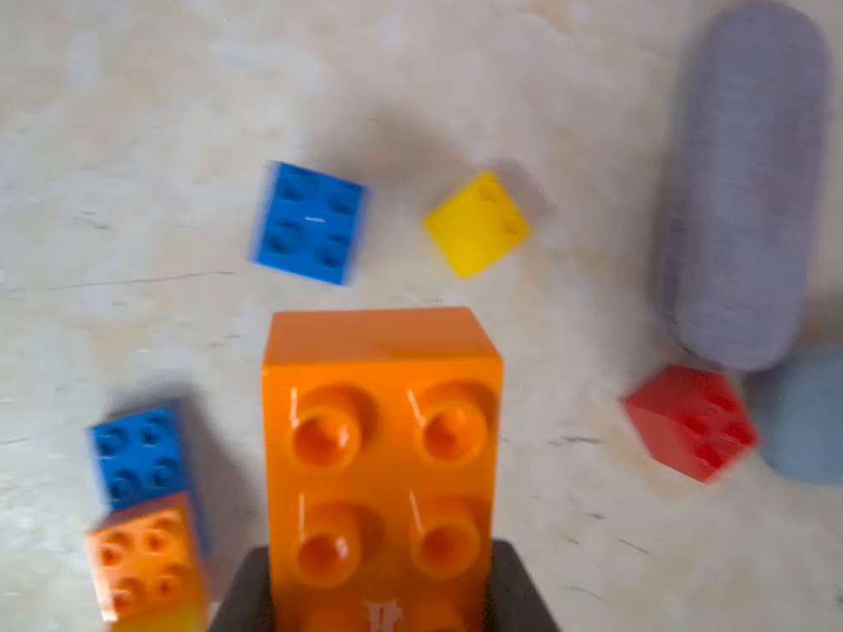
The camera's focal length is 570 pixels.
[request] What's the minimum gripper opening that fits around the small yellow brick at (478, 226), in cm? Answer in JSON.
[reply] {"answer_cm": 3.6}
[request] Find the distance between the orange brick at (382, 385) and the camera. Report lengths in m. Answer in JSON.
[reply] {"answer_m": 0.078}
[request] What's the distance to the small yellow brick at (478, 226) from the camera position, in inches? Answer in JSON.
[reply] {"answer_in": 9.6}
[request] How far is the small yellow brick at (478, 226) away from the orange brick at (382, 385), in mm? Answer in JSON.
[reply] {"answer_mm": 174}
